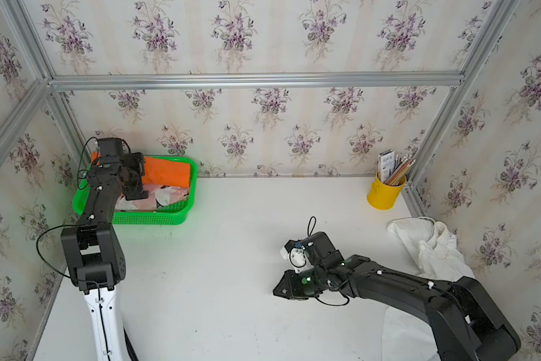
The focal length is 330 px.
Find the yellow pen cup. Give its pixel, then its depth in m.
(381, 196), 1.119 m
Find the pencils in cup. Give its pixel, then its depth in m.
(393, 168), 1.092 m
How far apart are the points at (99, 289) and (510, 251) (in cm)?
98.4
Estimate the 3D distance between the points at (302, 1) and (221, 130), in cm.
44.8
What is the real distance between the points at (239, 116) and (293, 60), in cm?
23.9
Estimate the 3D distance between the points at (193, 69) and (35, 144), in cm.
48.8
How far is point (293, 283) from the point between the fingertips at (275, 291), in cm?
10.6
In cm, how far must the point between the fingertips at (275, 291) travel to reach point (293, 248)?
13.4
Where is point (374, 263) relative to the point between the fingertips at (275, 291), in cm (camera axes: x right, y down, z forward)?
17.0, -11.3, -23.3
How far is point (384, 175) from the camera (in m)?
1.097
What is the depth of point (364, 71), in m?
0.981
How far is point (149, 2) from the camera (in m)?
0.838
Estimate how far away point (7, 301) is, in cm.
81.6
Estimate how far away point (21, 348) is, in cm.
86.0
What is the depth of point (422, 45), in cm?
92.0
